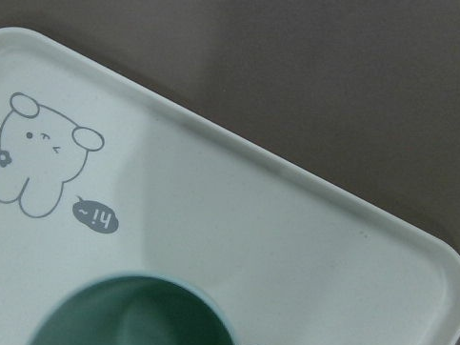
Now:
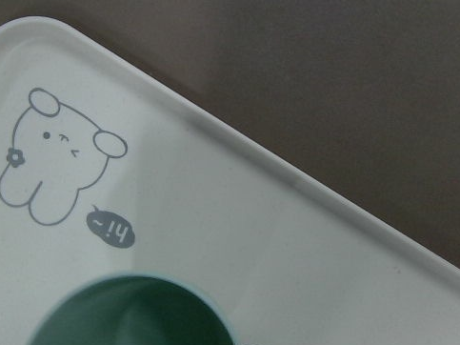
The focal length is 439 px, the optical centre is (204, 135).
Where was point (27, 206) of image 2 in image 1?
[17, 201]
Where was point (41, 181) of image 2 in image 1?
[28, 177]
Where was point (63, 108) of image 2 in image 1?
[42, 109]
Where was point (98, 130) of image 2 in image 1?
[76, 126]
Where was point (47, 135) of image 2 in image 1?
[29, 135]
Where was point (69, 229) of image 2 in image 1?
[57, 219]
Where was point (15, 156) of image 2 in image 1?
[3, 157]
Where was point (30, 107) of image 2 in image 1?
[12, 110]
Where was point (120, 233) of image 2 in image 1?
[104, 220]
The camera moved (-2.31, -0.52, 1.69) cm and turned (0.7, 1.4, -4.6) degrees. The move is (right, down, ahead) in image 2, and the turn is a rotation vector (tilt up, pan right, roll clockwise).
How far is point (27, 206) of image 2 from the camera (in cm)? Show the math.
In image 1: (17, 201)
Lens distortion: small
Corrected for the turn = (17, 201) rotated by (-0.7, -1.4, 4.6) degrees = (-1, 191)
Parallax in x = -1 - 27 = -28 px
Pixels from centre = -1 - 204 = -205 px
Depth = (focal length * move right - pixels from centre * move ahead) / parallax = (439 * (-2.31) - (-205) * 1.69) / (-28) = (-1014.09 - (-346.45)) / (-28) = -667.64 / (-28) = 23.8 cm
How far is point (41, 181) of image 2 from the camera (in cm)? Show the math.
In image 1: (28, 177)
Lens distortion: small
Corrected for the turn = (28, 177) rotated by (-0.7, -1.4, 4.6) degrees = (12, 168)
Parallax in x = 12 - 41 = -29 px
Pixels from centre = 12 - 204 = -192 px
Depth = (focal length * move right - pixels from centre * move ahead) / parallax = (439 * (-2.31) - (-192) * 1.69) / (-29) = (-1014.09 - (-324.48)) / (-29) = -689.61 / (-29) = 23.8 cm
